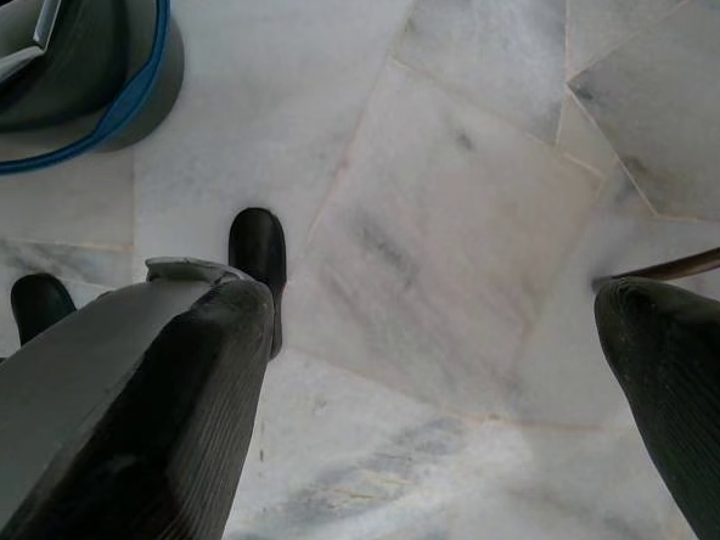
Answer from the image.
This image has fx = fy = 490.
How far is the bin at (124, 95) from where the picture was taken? 0.42m
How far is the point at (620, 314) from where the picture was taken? 0.09m
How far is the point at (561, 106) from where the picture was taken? 0.62m
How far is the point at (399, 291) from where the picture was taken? 0.64m
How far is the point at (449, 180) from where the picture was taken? 0.62m
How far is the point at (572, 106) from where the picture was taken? 0.62m
